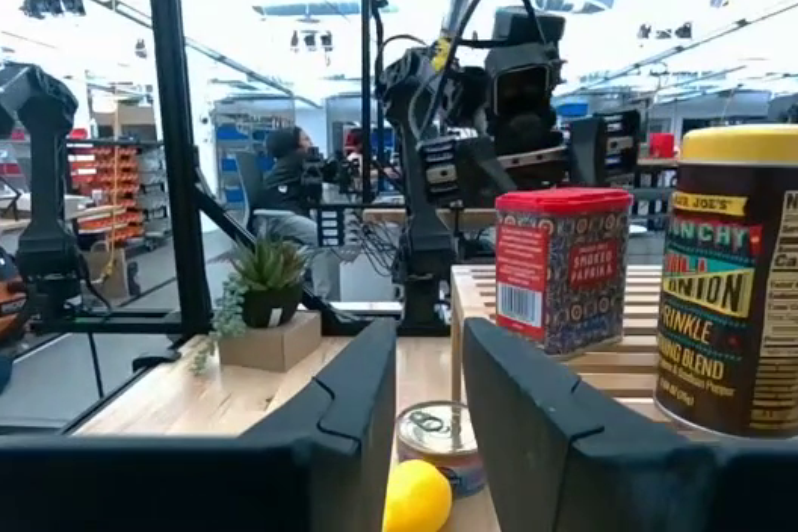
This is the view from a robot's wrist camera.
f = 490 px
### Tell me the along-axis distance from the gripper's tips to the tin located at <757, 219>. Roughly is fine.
The tin located at <757, 219> is 2 inches ahead.

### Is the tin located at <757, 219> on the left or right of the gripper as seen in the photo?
The tin located at <757, 219>? right.

